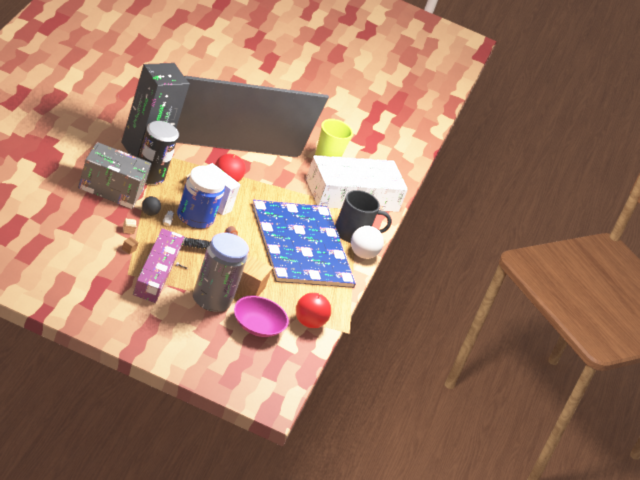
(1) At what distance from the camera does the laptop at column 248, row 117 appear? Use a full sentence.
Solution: The range from the camera to the laptop at column 248, row 117 is 390 centimetres.
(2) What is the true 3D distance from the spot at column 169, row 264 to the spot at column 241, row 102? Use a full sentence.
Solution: The spot at column 169, row 264 and the spot at column 241, row 102 sit about 47 centimetres from each other.
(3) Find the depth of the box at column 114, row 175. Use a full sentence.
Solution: From the viewpoint of this photo, the box at column 114, row 175 is 368 centimetres away.
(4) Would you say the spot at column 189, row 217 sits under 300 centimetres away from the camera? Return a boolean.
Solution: False
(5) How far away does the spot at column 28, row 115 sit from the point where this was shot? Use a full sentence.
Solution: The z-distance from the camera to the spot at column 28, row 115 is 386 centimetres.
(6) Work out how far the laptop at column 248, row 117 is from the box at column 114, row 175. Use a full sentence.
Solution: Measured point to point, the laptop at column 248, row 117 and the box at column 114, row 175 are 37 centimetres apart.
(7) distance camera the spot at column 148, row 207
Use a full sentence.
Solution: The camera depth at the spot at column 148, row 207 is 369 centimetres.
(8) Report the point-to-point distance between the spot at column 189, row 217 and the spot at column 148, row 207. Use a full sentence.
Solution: From the spot at column 189, row 217 to the spot at column 148, row 207 it is 9 centimetres.
